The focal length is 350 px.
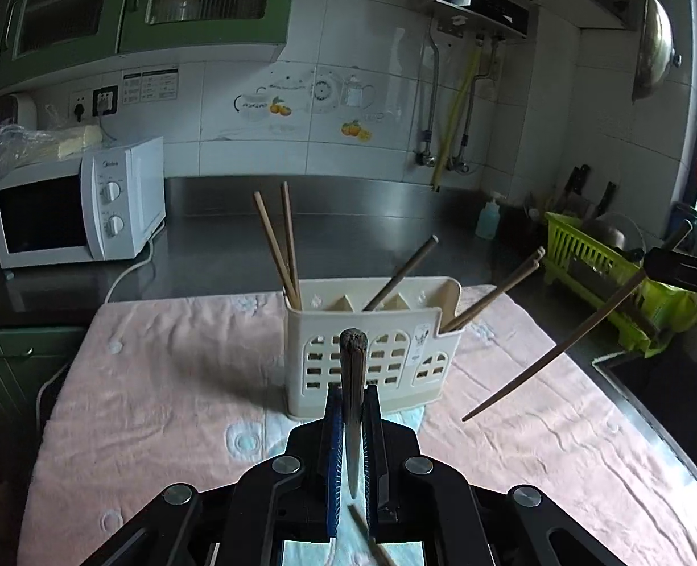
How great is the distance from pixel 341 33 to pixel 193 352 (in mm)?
963

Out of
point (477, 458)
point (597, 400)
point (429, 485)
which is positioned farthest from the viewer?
point (597, 400)

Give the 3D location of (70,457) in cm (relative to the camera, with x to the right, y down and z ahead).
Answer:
(-29.7, 17.7, 24.8)

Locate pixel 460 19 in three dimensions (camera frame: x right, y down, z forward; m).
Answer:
(0.328, -0.805, 0.798)

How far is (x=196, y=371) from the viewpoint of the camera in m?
0.405

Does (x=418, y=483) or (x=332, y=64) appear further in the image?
(x=332, y=64)

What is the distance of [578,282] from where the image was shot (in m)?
0.728

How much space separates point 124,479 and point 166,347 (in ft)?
0.698

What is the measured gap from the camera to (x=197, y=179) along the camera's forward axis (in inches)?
37.49

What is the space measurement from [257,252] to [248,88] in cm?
51.4

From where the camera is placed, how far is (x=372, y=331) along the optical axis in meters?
0.322

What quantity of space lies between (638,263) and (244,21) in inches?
37.97

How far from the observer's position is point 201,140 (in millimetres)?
913

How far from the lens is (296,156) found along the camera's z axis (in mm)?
1021

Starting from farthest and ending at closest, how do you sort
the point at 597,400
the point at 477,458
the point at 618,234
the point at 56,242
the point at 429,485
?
the point at 618,234 → the point at 56,242 → the point at 597,400 → the point at 477,458 → the point at 429,485

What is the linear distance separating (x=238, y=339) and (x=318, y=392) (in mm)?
179

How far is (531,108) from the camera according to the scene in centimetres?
95.3

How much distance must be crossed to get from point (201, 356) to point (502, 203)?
103.1 centimetres

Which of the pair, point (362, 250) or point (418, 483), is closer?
point (418, 483)

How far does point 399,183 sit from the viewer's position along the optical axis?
1.135 metres

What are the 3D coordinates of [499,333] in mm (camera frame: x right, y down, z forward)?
(262, 84, 567)

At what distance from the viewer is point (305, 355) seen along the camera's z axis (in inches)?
12.75

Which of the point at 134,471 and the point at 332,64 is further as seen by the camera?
the point at 332,64
